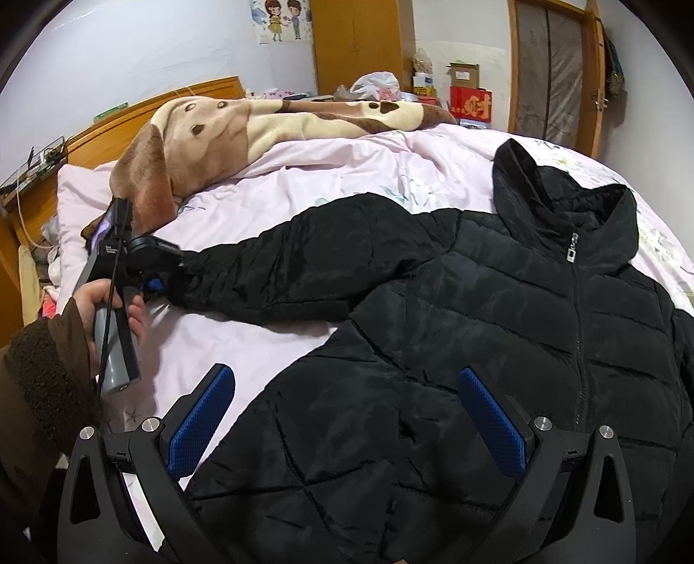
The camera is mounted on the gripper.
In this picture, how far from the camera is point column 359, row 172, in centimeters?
54.4 centimeters
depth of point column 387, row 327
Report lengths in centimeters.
21.9 centimeters
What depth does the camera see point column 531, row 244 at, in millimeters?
277 millimeters
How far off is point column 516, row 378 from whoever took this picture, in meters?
0.168 meters
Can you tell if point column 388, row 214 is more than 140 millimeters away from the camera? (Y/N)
Y
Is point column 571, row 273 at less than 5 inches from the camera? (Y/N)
N
